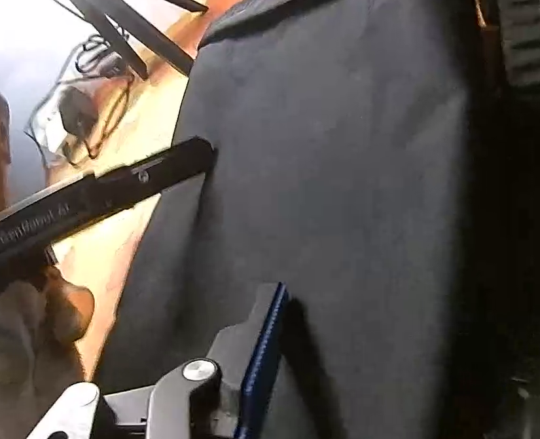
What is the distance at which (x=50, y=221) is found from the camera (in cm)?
14.0

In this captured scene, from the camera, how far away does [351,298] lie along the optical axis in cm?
9.6

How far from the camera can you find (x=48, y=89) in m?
0.602

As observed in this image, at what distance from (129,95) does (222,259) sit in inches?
14.20

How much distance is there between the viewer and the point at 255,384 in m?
0.082

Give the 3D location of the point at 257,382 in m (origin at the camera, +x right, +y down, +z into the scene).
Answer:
(-0.004, 0.035, 0.083)

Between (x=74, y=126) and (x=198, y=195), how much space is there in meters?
0.400

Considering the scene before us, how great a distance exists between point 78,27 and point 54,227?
0.430 m

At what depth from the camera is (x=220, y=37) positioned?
202mm

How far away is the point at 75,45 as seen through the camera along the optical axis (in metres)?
0.483

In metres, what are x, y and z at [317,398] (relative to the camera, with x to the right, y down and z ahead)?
(0.010, 0.044, 0.093)

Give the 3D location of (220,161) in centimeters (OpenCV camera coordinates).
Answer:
(-2.2, -2.4, 17.3)

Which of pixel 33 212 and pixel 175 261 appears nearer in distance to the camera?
pixel 33 212

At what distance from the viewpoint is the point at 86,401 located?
0.076 metres

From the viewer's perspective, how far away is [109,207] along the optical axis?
15.7 centimetres

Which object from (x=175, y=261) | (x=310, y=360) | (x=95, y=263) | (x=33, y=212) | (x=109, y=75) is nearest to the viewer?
(x=310, y=360)

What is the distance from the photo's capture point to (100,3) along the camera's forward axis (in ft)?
0.916

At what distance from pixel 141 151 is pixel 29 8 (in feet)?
1.079

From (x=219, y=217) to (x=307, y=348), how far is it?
0.231 ft

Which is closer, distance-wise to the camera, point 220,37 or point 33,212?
point 33,212

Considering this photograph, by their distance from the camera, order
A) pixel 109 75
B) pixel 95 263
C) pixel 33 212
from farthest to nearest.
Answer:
pixel 109 75
pixel 95 263
pixel 33 212

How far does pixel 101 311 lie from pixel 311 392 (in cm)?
21.5
